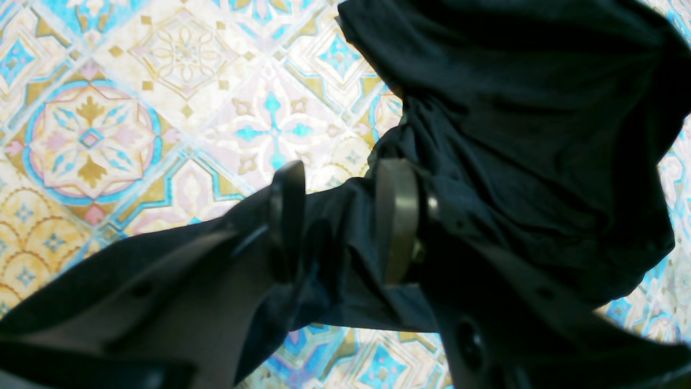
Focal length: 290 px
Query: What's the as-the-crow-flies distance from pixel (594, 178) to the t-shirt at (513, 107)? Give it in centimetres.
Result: Around 10.3 cm.
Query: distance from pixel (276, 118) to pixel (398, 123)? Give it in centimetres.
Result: Approximately 9.9 cm.
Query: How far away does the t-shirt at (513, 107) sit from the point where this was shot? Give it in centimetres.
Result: Roughly 25.0 cm from the viewpoint.
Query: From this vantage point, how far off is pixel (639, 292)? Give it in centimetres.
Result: I'd say 27.7 cm.
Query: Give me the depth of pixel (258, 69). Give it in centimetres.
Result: Around 23.5 cm.
